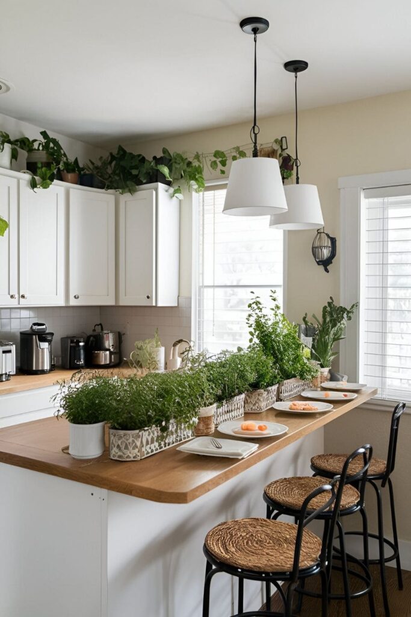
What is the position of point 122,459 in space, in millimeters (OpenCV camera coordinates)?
(-267, 486, 1737)

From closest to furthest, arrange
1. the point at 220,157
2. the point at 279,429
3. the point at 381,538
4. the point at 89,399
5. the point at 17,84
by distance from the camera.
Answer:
the point at 89,399, the point at 279,429, the point at 381,538, the point at 17,84, the point at 220,157

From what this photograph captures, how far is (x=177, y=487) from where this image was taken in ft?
4.97

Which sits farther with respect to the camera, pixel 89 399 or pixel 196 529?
pixel 196 529

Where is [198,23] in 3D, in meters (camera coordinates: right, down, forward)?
(-0.03, -1.37, 2.59)

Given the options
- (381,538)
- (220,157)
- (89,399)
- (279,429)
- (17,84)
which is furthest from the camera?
(220,157)

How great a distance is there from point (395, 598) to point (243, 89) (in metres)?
3.11

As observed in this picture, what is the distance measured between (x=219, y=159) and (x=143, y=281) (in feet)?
3.65

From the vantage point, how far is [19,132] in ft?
13.3

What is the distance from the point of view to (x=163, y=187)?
4.21 metres

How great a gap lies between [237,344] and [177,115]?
176cm

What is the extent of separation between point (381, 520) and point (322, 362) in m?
0.98

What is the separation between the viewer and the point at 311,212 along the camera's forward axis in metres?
2.73

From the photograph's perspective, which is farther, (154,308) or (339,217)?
(154,308)

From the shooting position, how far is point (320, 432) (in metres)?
3.52

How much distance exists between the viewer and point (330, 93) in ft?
11.4

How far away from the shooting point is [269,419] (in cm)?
238

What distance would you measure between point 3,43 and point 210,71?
1.13 m

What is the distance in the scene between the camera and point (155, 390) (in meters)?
1.83

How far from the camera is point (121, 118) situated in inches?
157

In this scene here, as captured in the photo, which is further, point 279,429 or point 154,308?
point 154,308

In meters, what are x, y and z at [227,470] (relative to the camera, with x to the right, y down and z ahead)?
(0.07, 0.51, 1.69)

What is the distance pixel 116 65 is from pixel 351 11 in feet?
4.34
